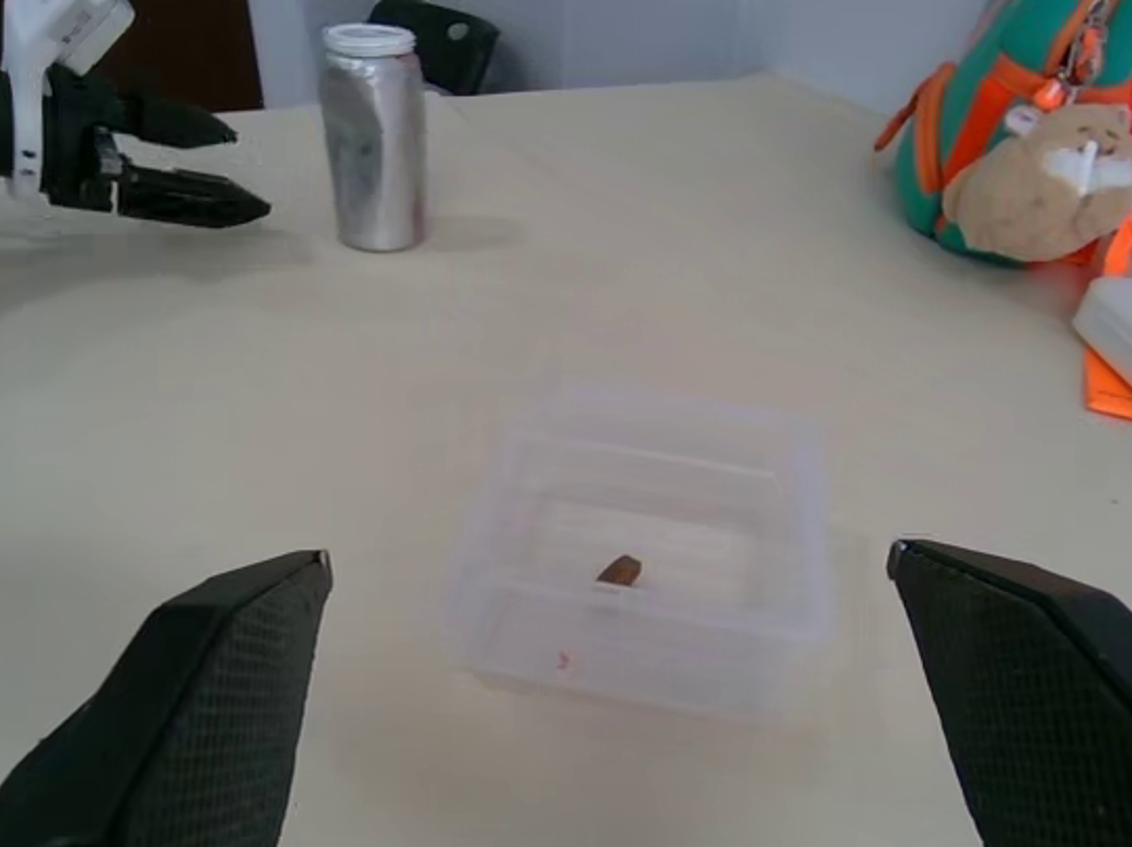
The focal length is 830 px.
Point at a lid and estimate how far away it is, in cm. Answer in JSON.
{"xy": [346, 40], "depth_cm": 40.1}
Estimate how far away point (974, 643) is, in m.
0.084
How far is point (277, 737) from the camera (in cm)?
8.2
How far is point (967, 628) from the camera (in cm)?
8.5
